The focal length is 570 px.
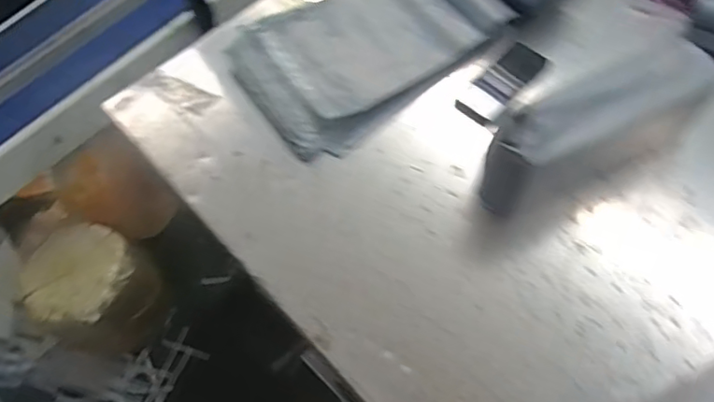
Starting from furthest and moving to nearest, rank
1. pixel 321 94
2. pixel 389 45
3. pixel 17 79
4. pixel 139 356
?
pixel 139 356, pixel 17 79, pixel 389 45, pixel 321 94

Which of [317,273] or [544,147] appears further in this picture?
[317,273]

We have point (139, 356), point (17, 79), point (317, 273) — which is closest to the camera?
point (317, 273)

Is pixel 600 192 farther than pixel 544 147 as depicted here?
Yes

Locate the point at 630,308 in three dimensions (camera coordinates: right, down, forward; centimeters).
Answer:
(34.7, 13.6, 71.6)

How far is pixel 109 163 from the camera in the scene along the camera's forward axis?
56.26 inches

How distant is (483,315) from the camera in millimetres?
724

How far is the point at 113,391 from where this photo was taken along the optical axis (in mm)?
1582

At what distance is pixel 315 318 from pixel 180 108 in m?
0.42

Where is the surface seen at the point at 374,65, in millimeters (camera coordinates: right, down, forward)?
(30, -228, 969)

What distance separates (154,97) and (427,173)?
0.47m

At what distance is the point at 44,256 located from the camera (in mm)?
1425

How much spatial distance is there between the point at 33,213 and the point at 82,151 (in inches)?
22.60

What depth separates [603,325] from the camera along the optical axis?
0.71 metres

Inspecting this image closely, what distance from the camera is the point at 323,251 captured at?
2.639 feet

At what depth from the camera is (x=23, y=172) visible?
4.174 ft

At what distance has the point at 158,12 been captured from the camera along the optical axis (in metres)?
1.26

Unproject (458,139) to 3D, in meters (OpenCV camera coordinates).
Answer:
(0.154, -0.092, 0.861)

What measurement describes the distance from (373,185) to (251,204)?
0.18 metres

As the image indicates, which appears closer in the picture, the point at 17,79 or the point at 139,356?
the point at 17,79

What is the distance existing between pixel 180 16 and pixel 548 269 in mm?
970

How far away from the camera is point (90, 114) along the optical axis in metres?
1.30

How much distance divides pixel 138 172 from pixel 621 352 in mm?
1245
